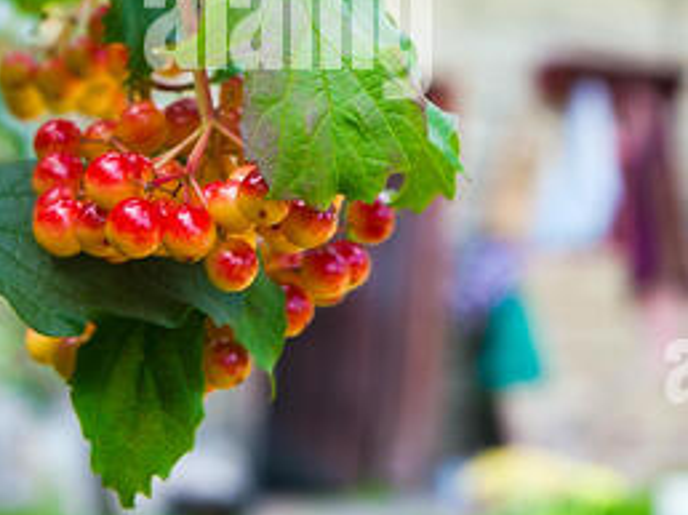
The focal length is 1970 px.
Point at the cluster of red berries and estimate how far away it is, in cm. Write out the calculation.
Location: (196, 214)
Edges: (36, 150), (366, 278)
Apparent span = √((366 − 36)² + (278 − 150)²) = 354 px
Real span ≈ 5.7 cm
Depth = focal length × real span / apparent span = 1970 × 5.7 / 354 = 31.7 cm
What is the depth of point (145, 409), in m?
0.324
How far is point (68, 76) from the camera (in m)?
0.394
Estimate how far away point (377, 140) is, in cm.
30.1
